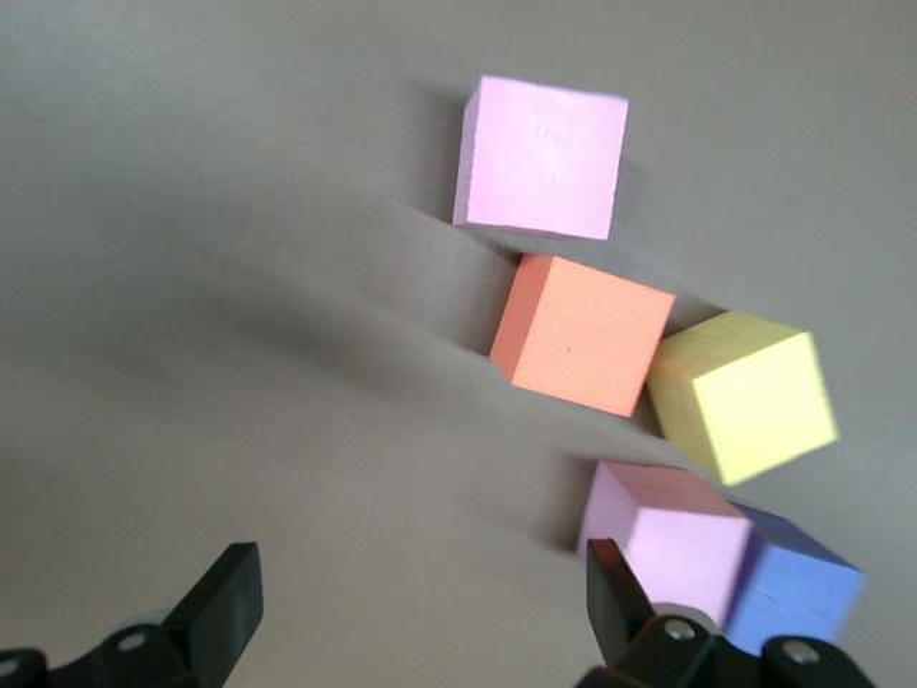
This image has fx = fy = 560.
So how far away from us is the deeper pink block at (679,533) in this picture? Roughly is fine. 274 millimeters
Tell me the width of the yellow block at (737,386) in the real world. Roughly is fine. 86 millimeters
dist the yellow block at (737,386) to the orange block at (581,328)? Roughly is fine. 83 millimeters
